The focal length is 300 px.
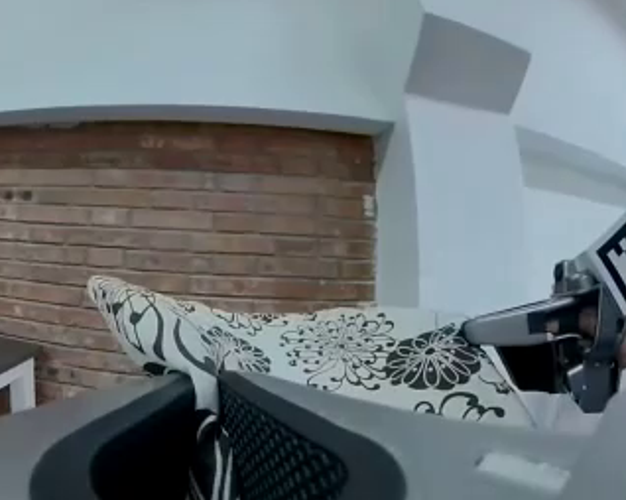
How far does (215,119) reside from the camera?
2.431 ft

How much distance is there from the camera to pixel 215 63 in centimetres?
68.0

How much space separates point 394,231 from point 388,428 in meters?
0.813

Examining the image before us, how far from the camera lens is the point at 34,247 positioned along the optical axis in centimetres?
62.1

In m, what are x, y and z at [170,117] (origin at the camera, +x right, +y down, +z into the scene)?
(-0.372, -0.368, 0.699)

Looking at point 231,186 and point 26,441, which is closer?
point 26,441

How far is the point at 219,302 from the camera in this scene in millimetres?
793

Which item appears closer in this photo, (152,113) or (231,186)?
(152,113)

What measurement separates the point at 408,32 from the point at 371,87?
7.16 inches

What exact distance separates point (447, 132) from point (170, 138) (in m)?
0.792

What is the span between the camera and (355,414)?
87 millimetres

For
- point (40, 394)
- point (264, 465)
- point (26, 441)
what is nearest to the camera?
point (26, 441)

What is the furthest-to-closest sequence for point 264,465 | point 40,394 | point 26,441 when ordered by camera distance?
point 40,394
point 264,465
point 26,441

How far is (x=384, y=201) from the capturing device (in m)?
0.907

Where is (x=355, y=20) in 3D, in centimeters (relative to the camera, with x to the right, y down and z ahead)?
(17.8, -70.3, 81.9)

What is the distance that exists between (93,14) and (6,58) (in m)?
0.317

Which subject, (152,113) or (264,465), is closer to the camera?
(264,465)

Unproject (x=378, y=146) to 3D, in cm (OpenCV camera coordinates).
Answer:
(21.4, -31.3, 92.8)

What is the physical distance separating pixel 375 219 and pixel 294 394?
0.883m

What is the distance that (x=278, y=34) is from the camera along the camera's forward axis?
739 mm

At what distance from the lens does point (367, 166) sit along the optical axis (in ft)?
3.119

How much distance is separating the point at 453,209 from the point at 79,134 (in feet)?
3.591

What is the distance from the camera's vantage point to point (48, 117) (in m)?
0.572
